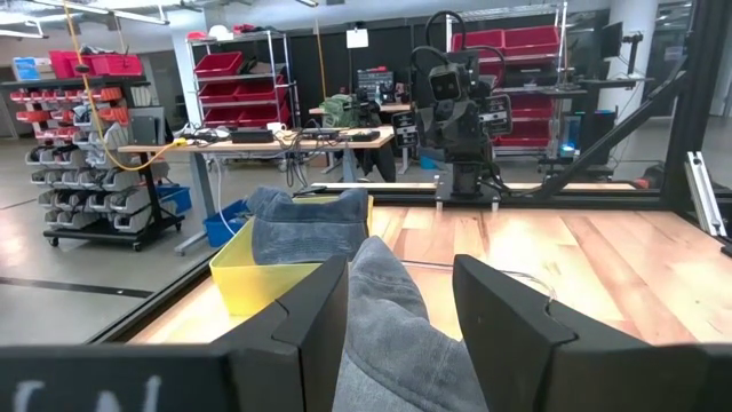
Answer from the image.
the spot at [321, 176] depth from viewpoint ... 354.3 centimeters
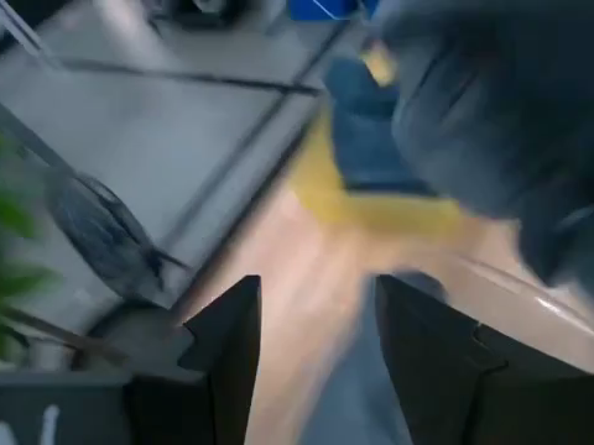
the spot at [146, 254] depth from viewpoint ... 140.4 centimeters
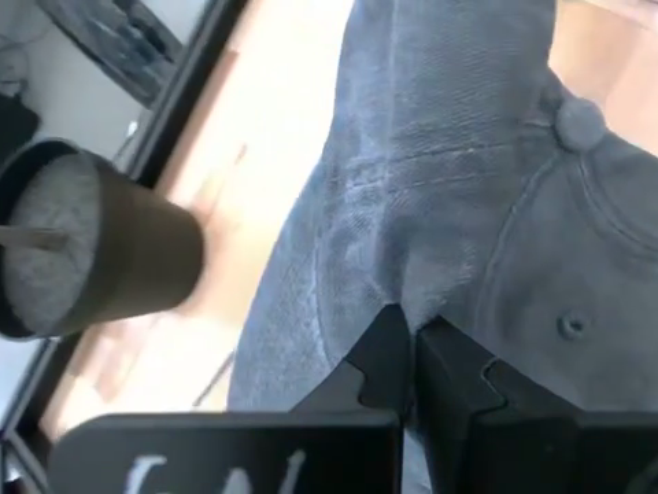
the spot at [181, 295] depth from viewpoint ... 32.9 centimeters
